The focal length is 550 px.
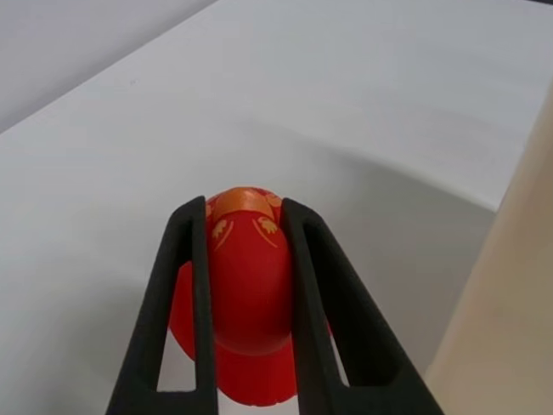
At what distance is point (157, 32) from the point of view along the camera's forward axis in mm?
397

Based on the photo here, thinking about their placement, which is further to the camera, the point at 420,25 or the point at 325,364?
the point at 420,25

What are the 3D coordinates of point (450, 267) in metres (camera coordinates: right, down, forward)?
(0.070, 0.025, 0.234)

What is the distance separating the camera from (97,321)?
202mm

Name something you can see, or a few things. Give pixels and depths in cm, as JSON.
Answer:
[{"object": "tiny red duck", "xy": [246, 295], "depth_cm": 11.4}]

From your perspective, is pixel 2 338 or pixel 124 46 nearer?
pixel 2 338

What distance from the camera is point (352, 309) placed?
101mm

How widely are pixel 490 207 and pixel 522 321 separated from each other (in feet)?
0.431

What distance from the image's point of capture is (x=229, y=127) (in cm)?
30.6

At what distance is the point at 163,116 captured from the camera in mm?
313

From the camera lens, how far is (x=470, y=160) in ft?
0.952

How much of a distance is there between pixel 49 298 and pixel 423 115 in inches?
8.77

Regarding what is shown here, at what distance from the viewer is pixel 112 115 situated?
313 mm

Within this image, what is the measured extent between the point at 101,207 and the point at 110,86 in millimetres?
116

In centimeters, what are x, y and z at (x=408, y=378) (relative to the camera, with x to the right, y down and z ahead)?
(1.9, 2.5, 8.0)

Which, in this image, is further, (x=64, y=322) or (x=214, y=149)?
(x=214, y=149)

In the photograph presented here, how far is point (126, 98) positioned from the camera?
32.8 centimetres

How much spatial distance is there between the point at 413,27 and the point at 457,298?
0.250 meters
